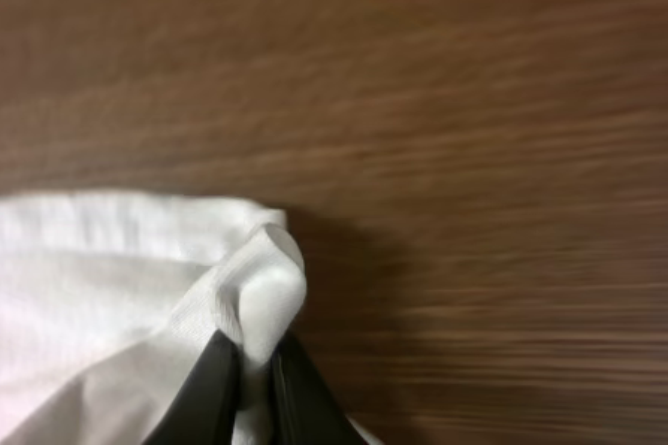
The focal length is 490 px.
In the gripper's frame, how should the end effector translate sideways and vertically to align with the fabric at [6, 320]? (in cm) Left 7.3 centimetres, down 2.3 centimetres
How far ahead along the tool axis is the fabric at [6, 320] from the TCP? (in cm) 3.4 centimetres
